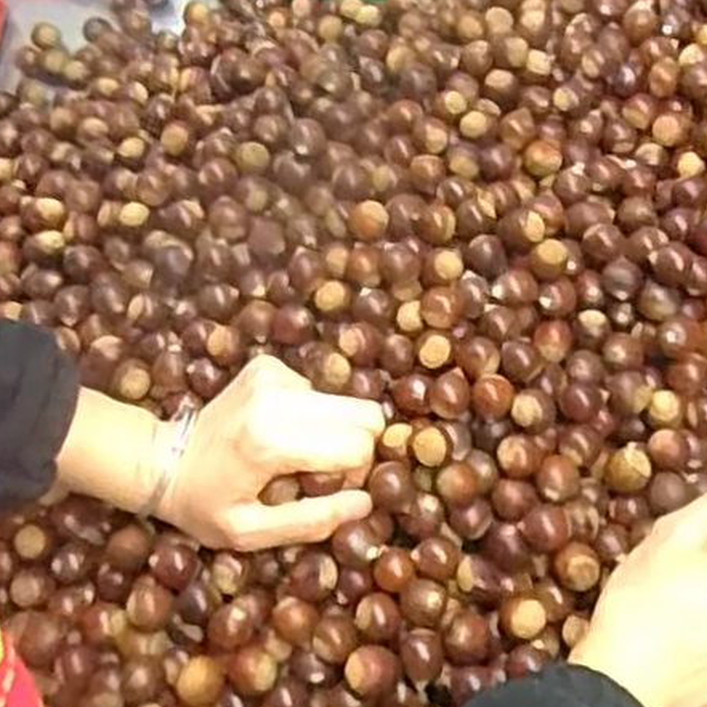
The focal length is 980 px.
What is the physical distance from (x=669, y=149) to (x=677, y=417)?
16.3cm

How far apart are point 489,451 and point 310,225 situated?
0.539 ft

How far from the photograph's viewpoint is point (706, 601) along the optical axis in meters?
0.422

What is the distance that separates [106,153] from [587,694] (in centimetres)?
42.5

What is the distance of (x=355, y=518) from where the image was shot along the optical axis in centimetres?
48.3

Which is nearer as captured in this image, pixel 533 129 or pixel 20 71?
pixel 533 129

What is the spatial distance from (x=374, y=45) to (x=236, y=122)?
0.328 ft

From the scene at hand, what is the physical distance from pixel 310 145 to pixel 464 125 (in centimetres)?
8.9

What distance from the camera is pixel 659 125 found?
0.553 meters

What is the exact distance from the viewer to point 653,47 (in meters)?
0.563

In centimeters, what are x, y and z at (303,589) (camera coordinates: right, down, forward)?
(-2.3, 11.1, 48.2)

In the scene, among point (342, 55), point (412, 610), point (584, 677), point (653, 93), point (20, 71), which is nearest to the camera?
point (584, 677)

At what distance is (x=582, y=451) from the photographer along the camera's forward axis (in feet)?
1.612

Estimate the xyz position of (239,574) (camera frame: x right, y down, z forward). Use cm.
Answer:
(-5.5, 10.7, 49.7)

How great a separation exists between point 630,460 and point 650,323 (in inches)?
3.00

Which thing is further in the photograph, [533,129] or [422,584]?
[533,129]

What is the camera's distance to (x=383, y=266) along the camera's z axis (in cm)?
52.3

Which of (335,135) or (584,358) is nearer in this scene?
(584,358)

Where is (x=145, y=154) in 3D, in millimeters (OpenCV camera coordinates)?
(-129, -125, 609)

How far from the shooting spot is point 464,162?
544 millimetres

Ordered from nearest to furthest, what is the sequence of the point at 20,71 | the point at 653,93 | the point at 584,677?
the point at 584,677
the point at 653,93
the point at 20,71

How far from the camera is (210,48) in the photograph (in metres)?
0.672

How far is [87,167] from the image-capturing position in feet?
2.069
